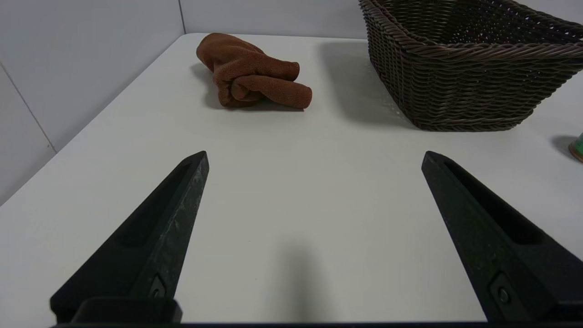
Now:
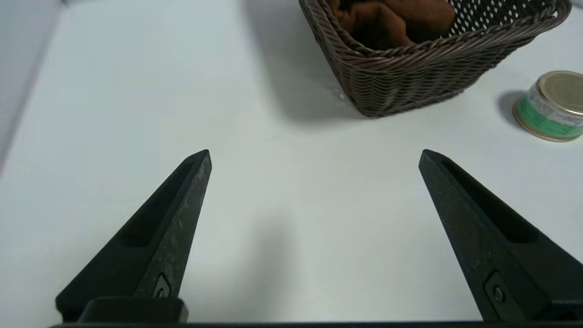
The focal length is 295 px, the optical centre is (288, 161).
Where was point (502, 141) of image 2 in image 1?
[559, 169]
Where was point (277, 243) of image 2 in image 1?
[321, 197]
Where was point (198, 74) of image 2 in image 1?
hidden
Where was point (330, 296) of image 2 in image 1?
[368, 248]
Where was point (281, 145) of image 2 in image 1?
[337, 133]
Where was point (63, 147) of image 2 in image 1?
[152, 102]
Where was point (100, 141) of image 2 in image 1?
[183, 104]
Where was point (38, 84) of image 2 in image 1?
[148, 67]
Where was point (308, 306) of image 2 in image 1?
[343, 251]
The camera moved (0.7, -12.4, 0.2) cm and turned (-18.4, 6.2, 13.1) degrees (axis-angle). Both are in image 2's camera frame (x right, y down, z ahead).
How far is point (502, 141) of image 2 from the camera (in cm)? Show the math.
Match in image 1: (559, 169)
Lens distortion: small
Corrected for the turn = (559, 169) rotated by (18.4, -6.2, -13.1) degrees = (507, 17)
Shift in y = 17 - 141 = -124 px
Pixels from centre = 17 - 161 = -144 px
Depth = (focal length × move down - pixels from centre × move ahead) / shift = (295 × (-12.4) - (-144) × 0.2) / (-124) = (-3658 - (-28.8)) / (-124) = -3629.2 / (-124) = 29.3 cm
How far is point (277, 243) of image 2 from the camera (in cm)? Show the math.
Match in image 1: (321, 197)
Lens distortion: small
Corrected for the turn = (321, 197) rotated by (18.4, -6.2, -13.1) degrees = (286, 97)
Shift in y = 97 - 243 = -146 px
Pixels from centre = 97 - 161 = -64 px
Depth = (focal length × move down - pixels from centre × move ahead) / shift = (295 × (-12.4) - (-64) × 0.2) / (-146) = (-3658 - (-12.8)) / (-146) = -3645.2 / (-146) = 25.0 cm
